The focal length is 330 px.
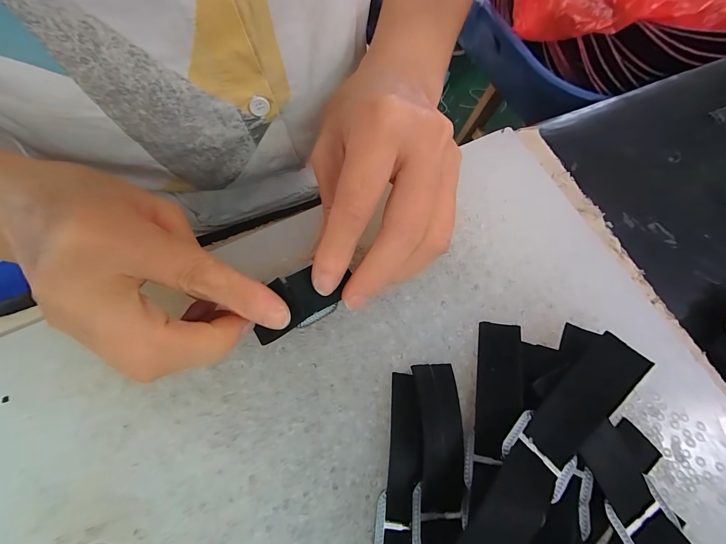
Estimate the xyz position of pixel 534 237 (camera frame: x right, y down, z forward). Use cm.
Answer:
(9.9, -2.0, 18.8)

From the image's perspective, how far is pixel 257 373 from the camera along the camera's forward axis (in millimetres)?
166

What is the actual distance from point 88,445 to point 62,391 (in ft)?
0.10

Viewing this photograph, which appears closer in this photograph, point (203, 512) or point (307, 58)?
point (203, 512)

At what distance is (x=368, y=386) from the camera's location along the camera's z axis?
163 mm

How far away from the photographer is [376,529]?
0.14 meters

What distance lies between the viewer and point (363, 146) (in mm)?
131

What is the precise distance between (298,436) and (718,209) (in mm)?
334

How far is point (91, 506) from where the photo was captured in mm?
146

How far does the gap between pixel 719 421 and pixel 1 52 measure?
1.209 ft

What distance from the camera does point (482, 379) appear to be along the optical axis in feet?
0.52

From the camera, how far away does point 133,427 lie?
0.516ft

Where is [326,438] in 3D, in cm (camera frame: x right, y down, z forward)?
(-1.7, 7.9, 15.6)

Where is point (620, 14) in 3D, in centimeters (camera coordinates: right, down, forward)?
(27.3, -27.3, 34.6)

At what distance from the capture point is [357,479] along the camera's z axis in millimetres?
150

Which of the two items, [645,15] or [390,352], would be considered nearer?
[390,352]

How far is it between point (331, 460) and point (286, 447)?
0.02 metres

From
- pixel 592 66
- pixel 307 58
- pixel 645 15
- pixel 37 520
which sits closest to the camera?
pixel 37 520

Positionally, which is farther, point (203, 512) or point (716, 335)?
point (716, 335)

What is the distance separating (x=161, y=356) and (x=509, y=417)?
145 mm

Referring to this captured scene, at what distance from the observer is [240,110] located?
0.683ft

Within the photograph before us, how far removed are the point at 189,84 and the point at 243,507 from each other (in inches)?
8.60

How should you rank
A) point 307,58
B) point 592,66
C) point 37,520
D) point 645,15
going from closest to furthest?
1. point 37,520
2. point 307,58
3. point 645,15
4. point 592,66
